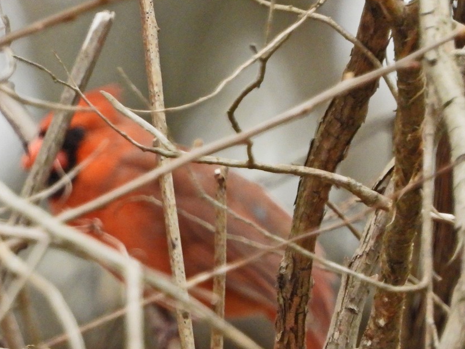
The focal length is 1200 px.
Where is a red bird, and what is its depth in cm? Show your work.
Location: (191, 206)
Edge pixels: (41, 123), (329, 313)
Size in the image = sqrt((329 - 41)**2 + (313 - 123)**2) = 345 px
Real size ~ 15.5 cm
Distance from the camera = focal length * real size / size in the image = 1200 * 15.5 / 345 = 53.9 cm
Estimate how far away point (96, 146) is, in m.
0.550
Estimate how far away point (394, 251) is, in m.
0.323
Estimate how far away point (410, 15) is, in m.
0.321
